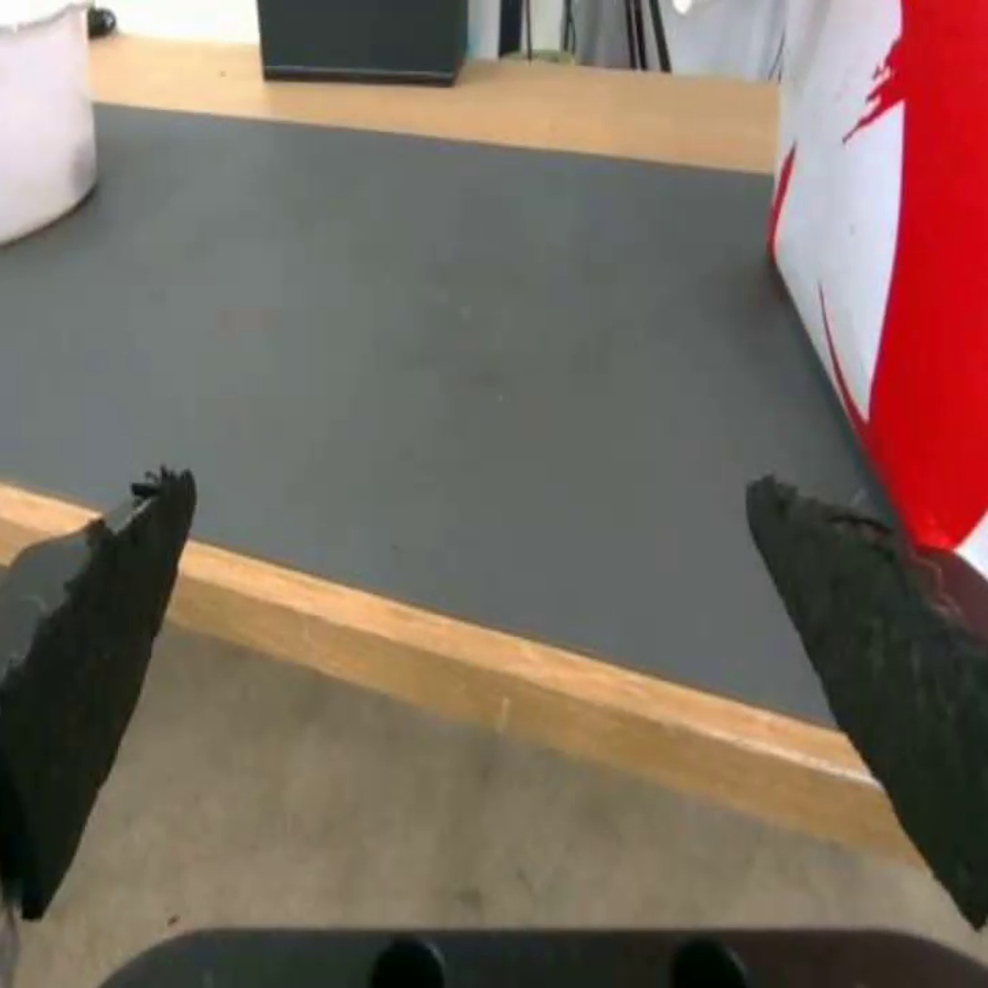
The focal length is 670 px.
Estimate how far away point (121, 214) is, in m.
0.445
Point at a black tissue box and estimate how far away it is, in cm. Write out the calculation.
Pixel: (353, 45)
Edges: (261, 42), (467, 42)
Size in the image = 467 - 261 = 206 px
Actual size: about 23.1 cm
Distance from the camera = focal length * actual size / size in the image = 670 * 23.1 / 206 = 75.1 cm
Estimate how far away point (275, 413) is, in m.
0.300
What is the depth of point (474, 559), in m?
0.249
